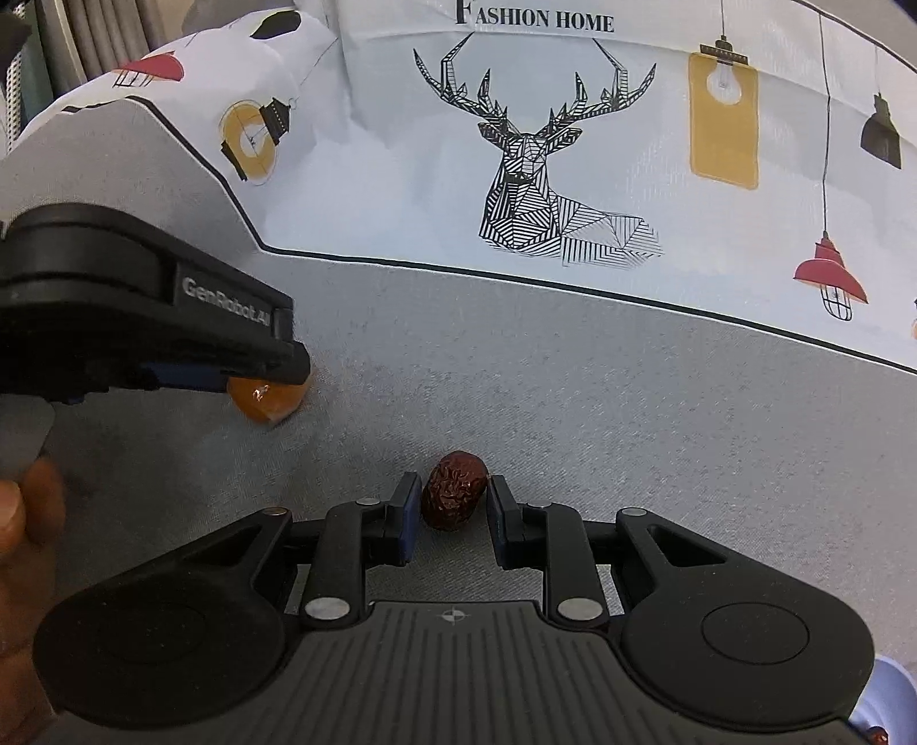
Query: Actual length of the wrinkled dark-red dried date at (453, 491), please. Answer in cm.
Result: 3.0 cm
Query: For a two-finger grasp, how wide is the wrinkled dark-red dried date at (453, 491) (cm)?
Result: 1.9 cm
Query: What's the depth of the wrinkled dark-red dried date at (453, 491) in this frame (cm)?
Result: 13.8 cm
